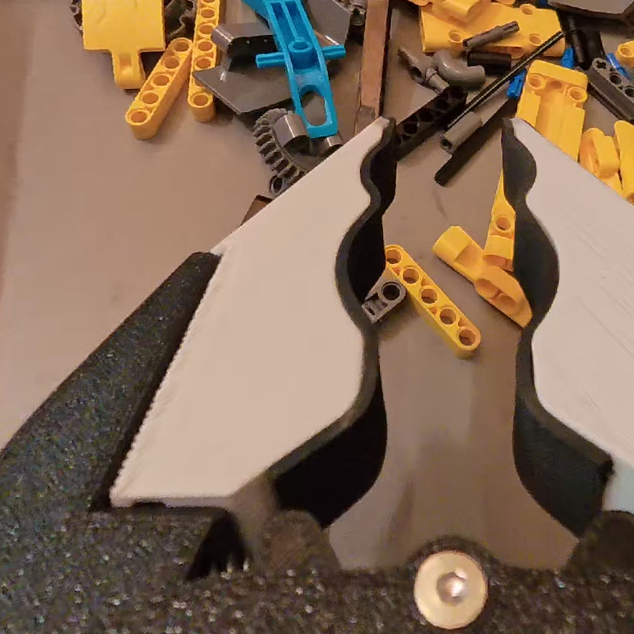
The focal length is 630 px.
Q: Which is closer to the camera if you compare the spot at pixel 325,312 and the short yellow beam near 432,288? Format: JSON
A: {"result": "spot at pixel 325,312"}
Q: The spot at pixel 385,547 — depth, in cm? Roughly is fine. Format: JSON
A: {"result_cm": 17}
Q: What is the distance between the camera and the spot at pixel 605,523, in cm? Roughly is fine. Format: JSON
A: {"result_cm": 6}
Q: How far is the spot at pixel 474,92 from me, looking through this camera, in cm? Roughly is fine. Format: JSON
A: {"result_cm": 21}
